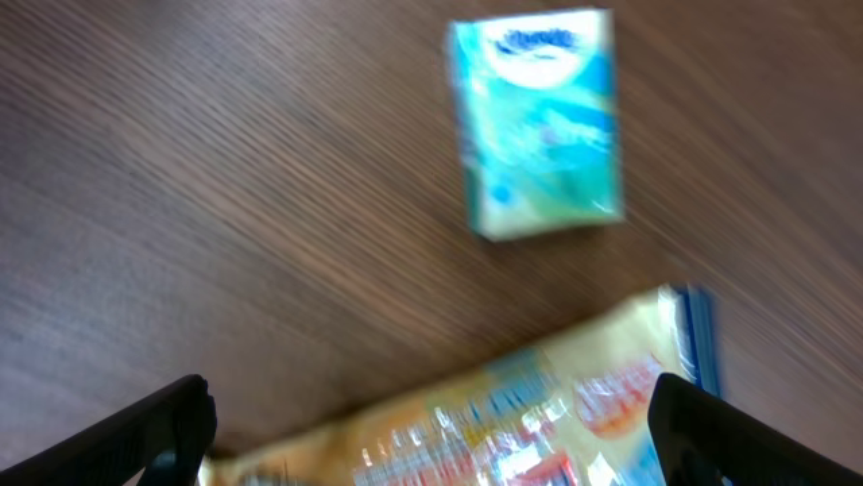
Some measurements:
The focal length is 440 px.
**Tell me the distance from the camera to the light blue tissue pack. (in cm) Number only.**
14.9

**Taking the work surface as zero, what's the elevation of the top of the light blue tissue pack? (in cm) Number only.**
2.8

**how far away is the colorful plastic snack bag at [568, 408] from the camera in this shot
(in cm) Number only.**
17.8

